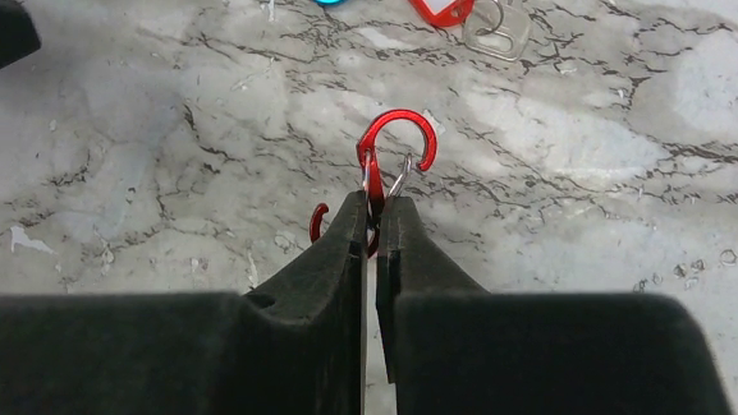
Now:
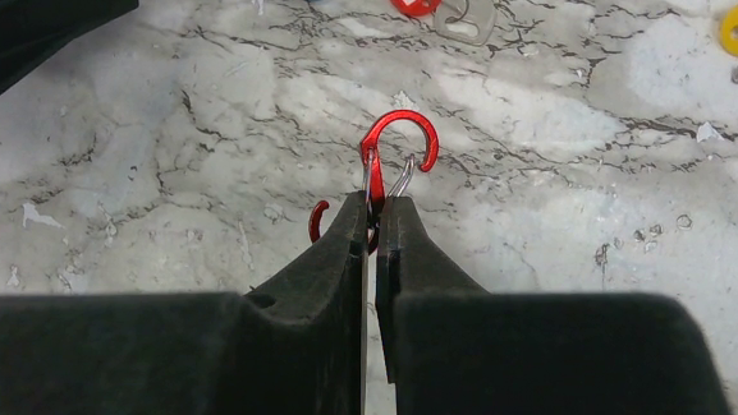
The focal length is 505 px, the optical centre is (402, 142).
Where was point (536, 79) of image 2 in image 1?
[573, 99]
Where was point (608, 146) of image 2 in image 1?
[649, 174]
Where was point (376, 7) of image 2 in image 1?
[399, 15]
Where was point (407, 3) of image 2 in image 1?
[434, 12]
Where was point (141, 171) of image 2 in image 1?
[140, 193]
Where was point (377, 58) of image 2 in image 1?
[400, 72]
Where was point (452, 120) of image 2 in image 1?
[480, 143]
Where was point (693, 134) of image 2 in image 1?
out of view
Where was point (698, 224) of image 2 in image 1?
out of view
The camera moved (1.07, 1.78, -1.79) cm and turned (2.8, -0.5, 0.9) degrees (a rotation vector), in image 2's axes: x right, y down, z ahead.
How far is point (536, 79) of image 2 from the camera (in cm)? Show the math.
Match in image 1: (573, 99)
Lens distortion: small
With the camera's turn undone = (573, 99) rotated by (-2.8, 0.5, -0.9) degrees = (577, 121)
Shift in y = 121 − 79 = 42 px
Pixels from centre = 121 − 142 = -21 px
Depth = (focal length × move down − pixels from centre × move ahead) ÷ shift = (505 × 1.78 − (-21) × (-1.79)) ÷ 42 = (898.9 − 37.59) ÷ 42 = 861.31 ÷ 42 = 20.5 cm
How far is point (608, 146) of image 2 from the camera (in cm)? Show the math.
Match in image 1: (649, 174)
Lens distortion: small
With the camera's turn undone = (649, 174) rotated by (-2.8, 0.5, -0.9) degrees = (656, 195)
Shift in y = 195 − 146 = 49 px
Pixels from centre = 195 − 142 = 53 px
Depth = (focal length × move down − pixels from centre × move ahead) ÷ shift = (505 × 1.78 − 53 × (-1.79)) ÷ 49 = (898.9 − (-94.87)) ÷ 49 = 993.77 ÷ 49 = 20.3 cm
